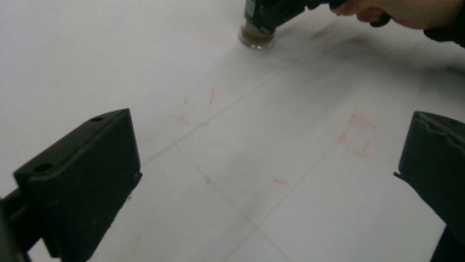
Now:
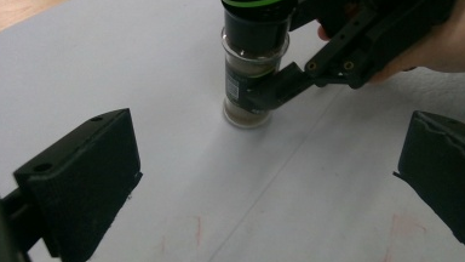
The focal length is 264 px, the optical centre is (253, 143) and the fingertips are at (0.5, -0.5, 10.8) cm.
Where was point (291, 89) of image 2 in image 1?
[291, 5]
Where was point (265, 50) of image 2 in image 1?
out of view
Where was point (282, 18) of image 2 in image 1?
out of view
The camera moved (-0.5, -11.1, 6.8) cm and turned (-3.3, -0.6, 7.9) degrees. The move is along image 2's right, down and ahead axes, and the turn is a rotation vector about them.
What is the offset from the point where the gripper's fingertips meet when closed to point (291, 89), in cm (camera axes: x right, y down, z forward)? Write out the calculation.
Match in image 1: (291, 5)
Lens distortion: small
Corrected for the turn = (291, 5) rotated by (3.3, 0.6, -7.9) degrees = (274, -19)
Shift in y = -19 − 89 = -108 px
Pixels from centre = -19 − 143 = -162 px
Depth = (focal length × move down − pixels from centre × move ahead) / shift = (264 × (-11.1) − (-162) × 6.8) / (-108) = (-2930.4 − (-1101.6)) / (-108) = -1828.8 / (-108) = 16.9 cm
Right of the camera = (x − centre x) × depth / focal length = (291 − 253) × 16.9 / 264 = 2.4 cm
Down from the camera = (y − centre y) × depth / focal length = (89 − 143) × 16.9 / 264 = -3.5 cm
From the fingertips = (right, down, depth) − fingertips = (2.4, -3.5, 16.9) − (0.5, -0.5, 10.8) = (1.9, -3.0, 6.1) cm
If I closed now, would that point be between the fingertips? no
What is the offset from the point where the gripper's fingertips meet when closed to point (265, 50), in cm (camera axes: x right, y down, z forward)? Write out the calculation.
Match in image 1: out of view, so can't triangulate
Depth ≈ 14.9 cm
Right of the camera = (x − centre x) × depth / focal length = (265 − 253) × 14.9 / 264 = 0.7 cm
Down from the camera = (y − centre y) × depth / focal length = (50 − 143) × 14.9 / 264 = -5.2 cm
From the fingertips = (right, down, depth) − fingertips = (0.7, -5.2, 14.9) − (0.5, -0.5, 10.8) = (0.2, -4.7, 4.1) cm
If I closed now, would that point be between the fingertips? no
